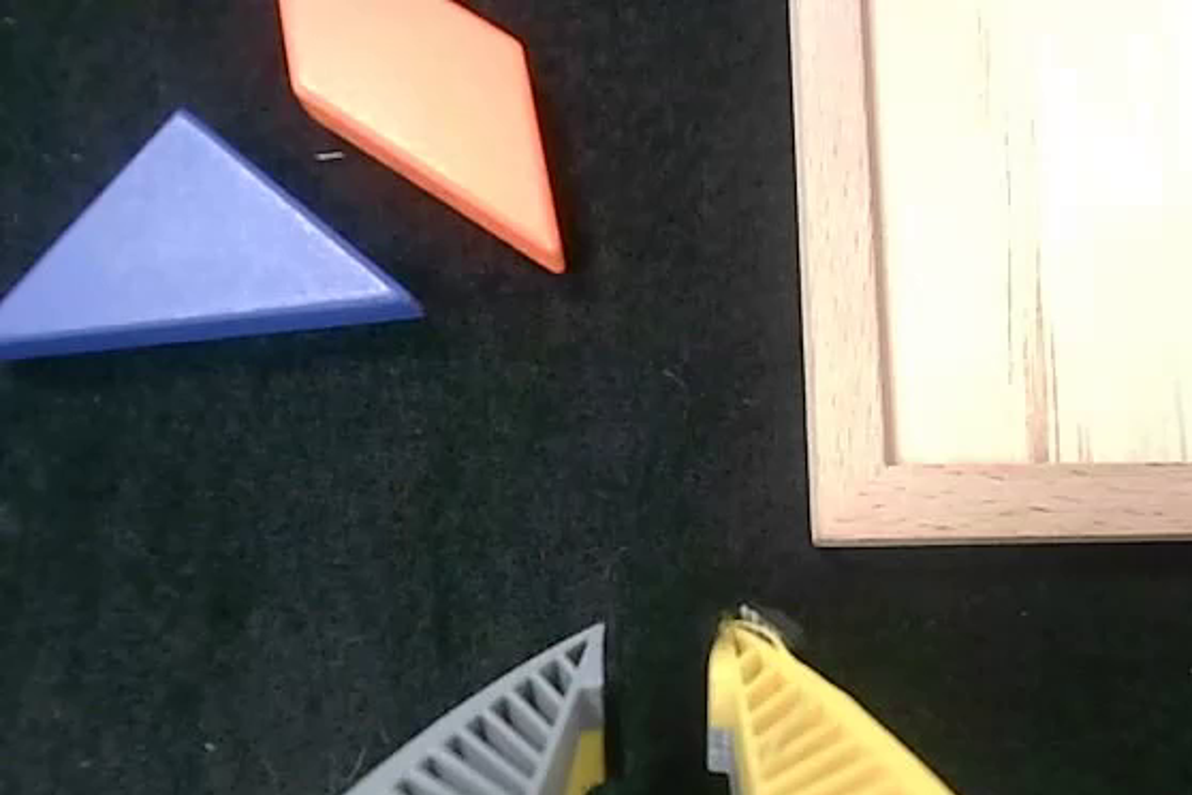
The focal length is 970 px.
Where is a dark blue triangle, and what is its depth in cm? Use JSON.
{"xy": [193, 251], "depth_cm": 13.9}
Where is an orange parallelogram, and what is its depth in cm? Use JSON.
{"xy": [415, 80], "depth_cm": 14.1}
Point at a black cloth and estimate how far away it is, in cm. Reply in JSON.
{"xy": [278, 546], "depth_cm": 14.2}
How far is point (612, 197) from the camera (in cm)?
14.6
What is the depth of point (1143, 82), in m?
0.14
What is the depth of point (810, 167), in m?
0.14
